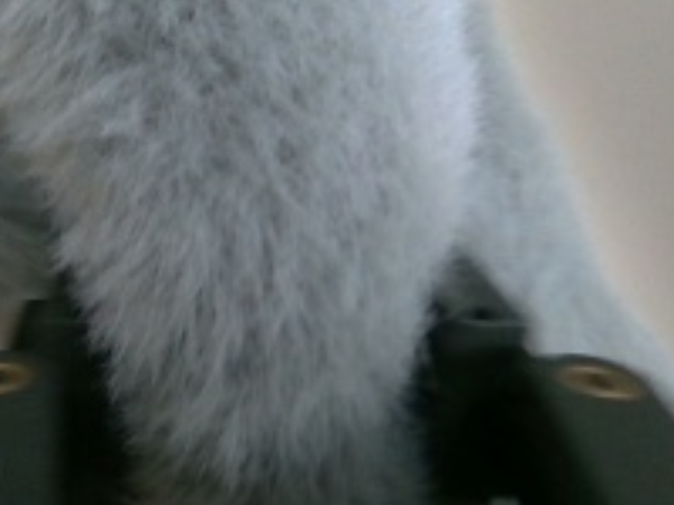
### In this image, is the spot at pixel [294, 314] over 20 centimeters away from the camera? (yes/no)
no

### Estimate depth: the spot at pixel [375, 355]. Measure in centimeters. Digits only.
8.6

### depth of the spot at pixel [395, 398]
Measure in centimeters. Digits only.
8.7

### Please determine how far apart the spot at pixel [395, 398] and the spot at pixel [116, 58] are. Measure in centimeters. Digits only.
4.9

